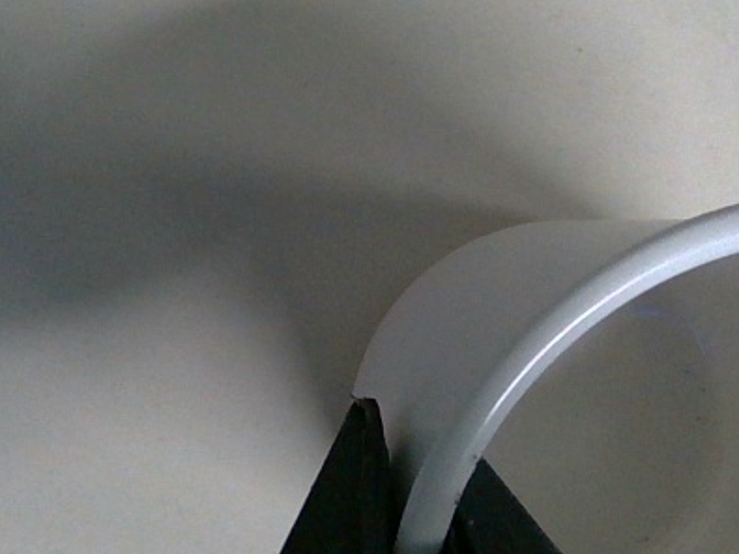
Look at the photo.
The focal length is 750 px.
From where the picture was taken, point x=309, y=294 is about 151mm away.
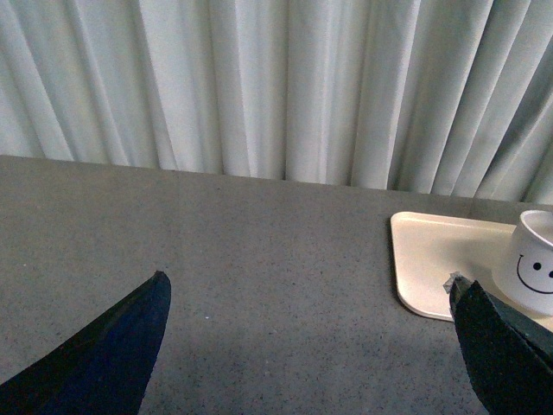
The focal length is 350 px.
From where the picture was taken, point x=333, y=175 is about 732mm away.
